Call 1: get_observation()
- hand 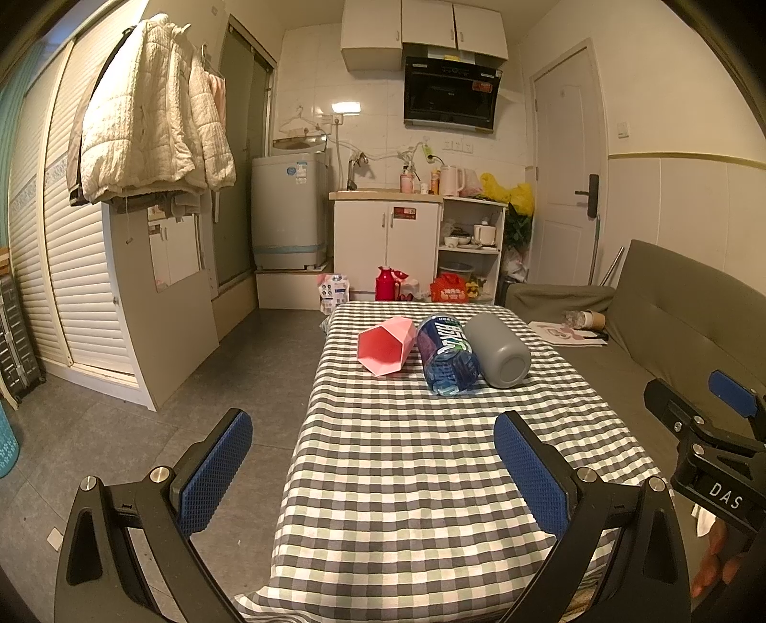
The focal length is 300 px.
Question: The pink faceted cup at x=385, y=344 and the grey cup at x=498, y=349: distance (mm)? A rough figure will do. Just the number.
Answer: 146

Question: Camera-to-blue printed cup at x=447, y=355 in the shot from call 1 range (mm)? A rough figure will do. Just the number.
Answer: 323

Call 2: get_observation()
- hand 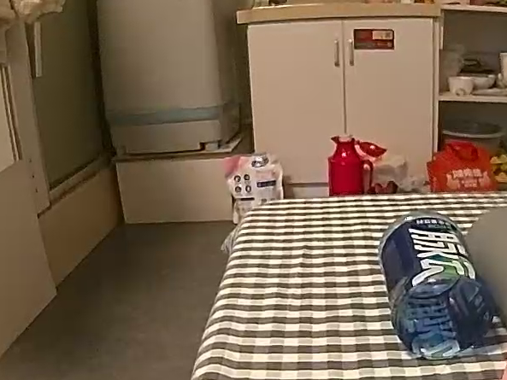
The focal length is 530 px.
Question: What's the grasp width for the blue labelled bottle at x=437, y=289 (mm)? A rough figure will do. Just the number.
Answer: 59

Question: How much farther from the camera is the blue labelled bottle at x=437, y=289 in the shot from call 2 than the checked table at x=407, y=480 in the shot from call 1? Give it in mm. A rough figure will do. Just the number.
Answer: 88

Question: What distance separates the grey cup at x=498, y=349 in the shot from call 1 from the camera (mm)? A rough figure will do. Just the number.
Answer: 341

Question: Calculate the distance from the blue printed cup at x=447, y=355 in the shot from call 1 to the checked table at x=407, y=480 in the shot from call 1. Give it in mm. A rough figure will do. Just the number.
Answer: 146

